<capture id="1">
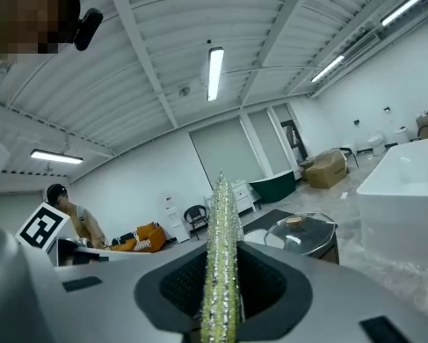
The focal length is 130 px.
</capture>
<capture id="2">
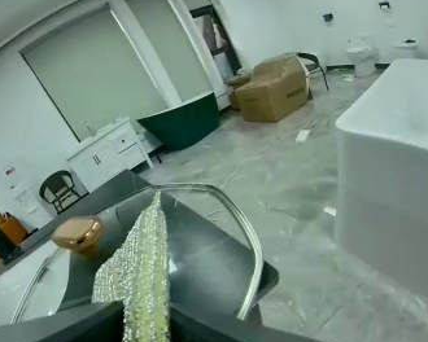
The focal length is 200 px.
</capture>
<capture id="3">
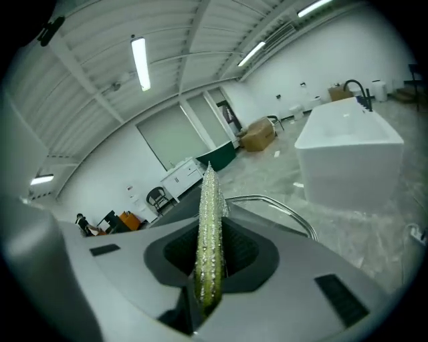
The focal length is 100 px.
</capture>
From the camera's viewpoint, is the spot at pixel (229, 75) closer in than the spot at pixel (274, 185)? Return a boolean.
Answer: False
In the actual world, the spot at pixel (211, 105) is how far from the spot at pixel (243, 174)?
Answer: 2.99 metres.
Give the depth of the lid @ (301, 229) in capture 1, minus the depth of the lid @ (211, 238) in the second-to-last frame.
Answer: 0.28 metres.
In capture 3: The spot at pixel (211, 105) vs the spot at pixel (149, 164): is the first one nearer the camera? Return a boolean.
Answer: False
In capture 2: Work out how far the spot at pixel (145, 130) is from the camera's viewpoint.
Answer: 3.01 metres.
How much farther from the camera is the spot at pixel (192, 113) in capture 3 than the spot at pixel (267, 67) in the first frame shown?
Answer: 1.05 metres.
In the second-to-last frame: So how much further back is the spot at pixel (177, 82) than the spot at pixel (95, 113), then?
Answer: 0.66 metres.
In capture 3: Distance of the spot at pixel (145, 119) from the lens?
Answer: 2.60 metres.
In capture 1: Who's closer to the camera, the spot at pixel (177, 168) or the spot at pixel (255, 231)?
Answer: The spot at pixel (255, 231).
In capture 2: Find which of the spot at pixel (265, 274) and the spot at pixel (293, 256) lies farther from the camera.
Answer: The spot at pixel (293, 256).
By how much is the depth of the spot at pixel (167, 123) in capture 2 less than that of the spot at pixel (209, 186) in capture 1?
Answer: 0.87 metres.
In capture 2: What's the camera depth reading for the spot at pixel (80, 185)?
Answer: 2.49 metres.
